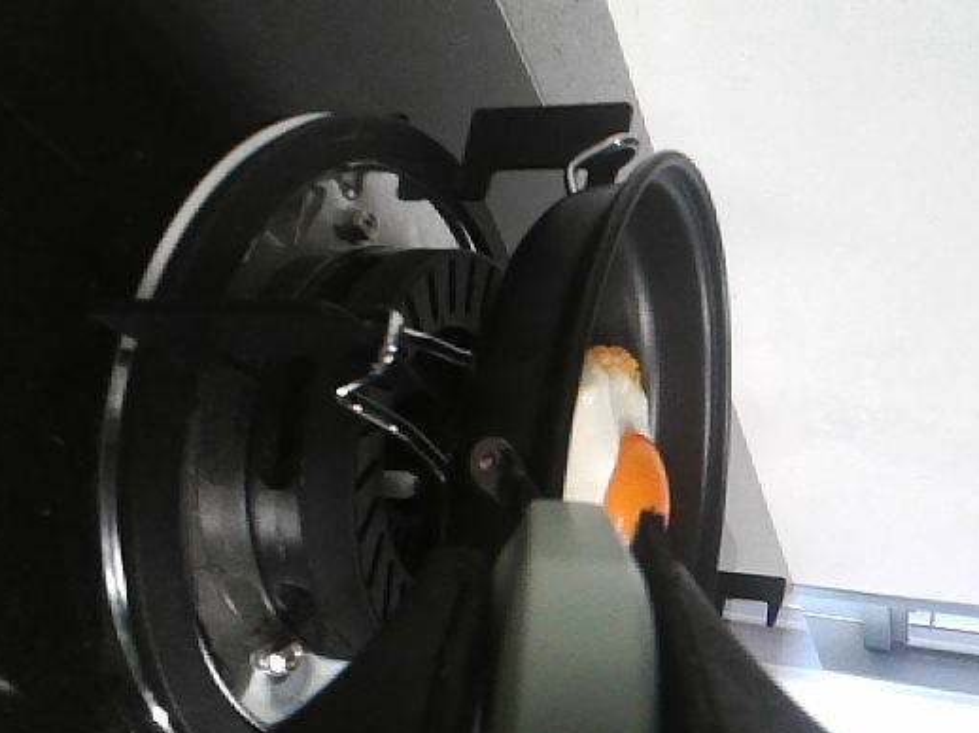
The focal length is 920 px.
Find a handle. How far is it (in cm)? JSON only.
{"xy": [560, 699], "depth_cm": 9.1}
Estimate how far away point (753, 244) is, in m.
0.576
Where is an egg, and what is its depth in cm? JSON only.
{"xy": [609, 409], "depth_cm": 24.2}
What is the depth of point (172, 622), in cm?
18.7
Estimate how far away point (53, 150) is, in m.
0.171
